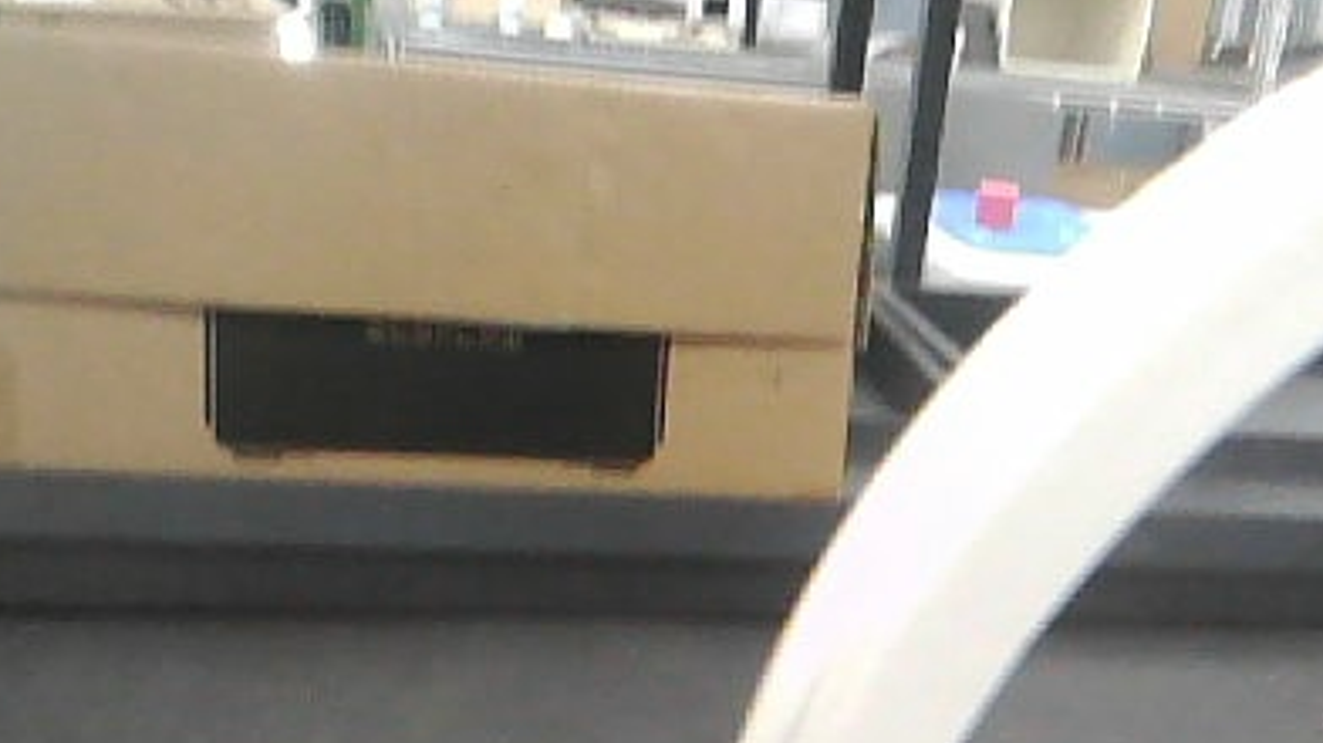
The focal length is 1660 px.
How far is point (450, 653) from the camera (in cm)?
86.6
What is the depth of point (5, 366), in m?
0.83
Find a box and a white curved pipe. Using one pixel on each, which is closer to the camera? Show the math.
Box: pixel (332, 268), depth ≈ 84.4 cm
White curved pipe: pixel (1253, 248), depth ≈ 8.1 cm
Compare the depths: 8.1 < 84.4
Closer: white curved pipe
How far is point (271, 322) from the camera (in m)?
0.85
